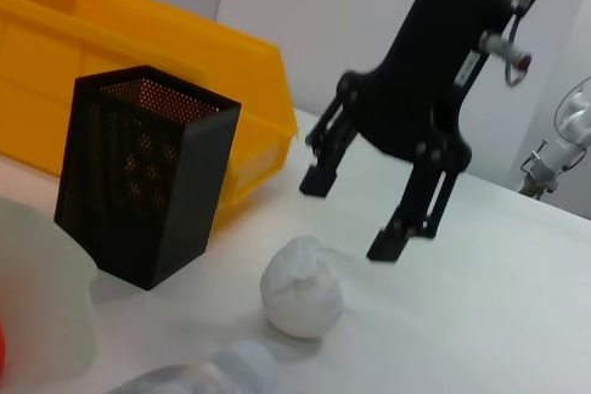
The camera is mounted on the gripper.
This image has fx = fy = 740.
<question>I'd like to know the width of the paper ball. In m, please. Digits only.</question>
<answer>0.045</answer>
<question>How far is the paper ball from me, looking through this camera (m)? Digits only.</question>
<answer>0.423</answer>
